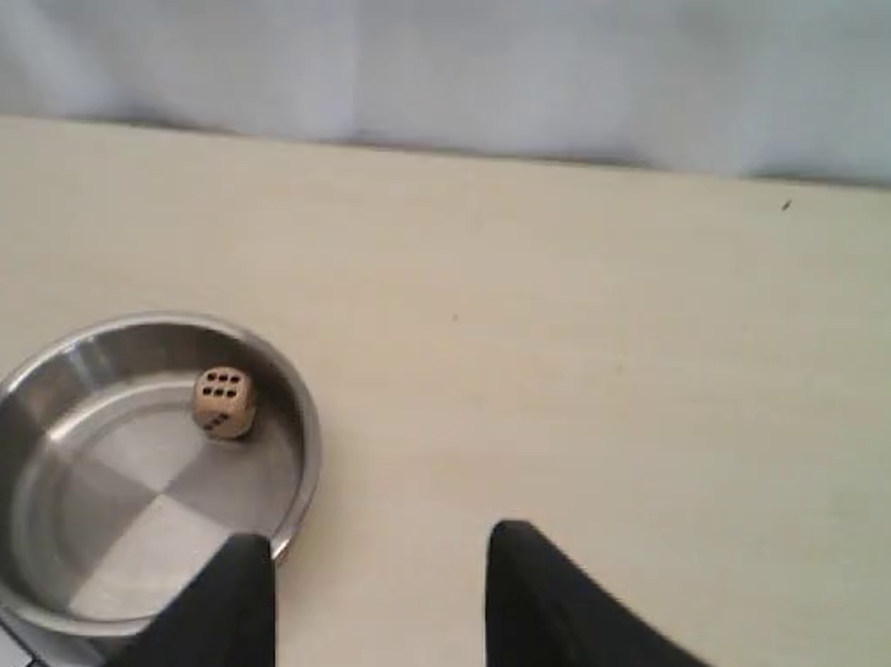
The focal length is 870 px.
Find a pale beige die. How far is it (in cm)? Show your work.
Location: (223, 401)
Opposite edges: (224, 367), (224, 440)
Size in the image = 440 - 367 = 73 px
Physical size ≈ 3.9 cm
Distance = focal length × physical size / size in the image = 870 × 3.9 / 73 = 46.5 cm
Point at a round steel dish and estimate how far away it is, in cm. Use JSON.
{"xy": [4, 493], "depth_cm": 44.0}
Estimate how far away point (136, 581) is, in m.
0.433
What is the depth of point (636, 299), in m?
0.519
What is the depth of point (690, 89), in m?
0.525
